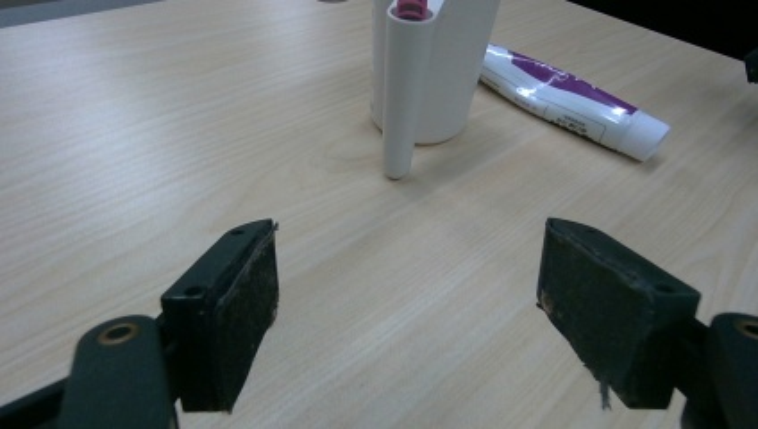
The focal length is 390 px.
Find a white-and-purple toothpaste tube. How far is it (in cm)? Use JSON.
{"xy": [546, 90], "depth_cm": 29.4}
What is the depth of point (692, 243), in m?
0.221
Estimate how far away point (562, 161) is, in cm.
26.7
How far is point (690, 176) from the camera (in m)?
0.265
